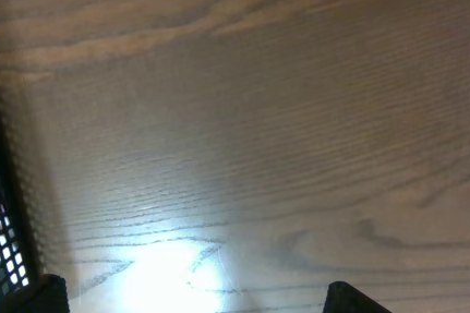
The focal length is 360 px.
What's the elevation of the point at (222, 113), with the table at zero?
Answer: 0 mm
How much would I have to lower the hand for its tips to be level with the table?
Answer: 222 mm
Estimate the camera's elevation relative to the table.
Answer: 307 mm
